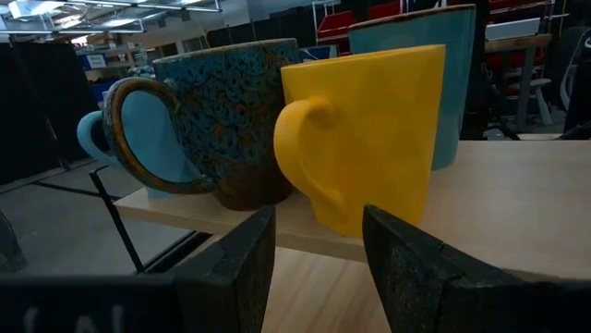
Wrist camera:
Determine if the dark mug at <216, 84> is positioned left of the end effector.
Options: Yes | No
Yes
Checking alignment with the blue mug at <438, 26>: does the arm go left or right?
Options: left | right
right
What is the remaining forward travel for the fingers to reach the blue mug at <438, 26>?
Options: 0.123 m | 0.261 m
0.123 m
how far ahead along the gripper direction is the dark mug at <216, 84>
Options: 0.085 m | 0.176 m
0.085 m
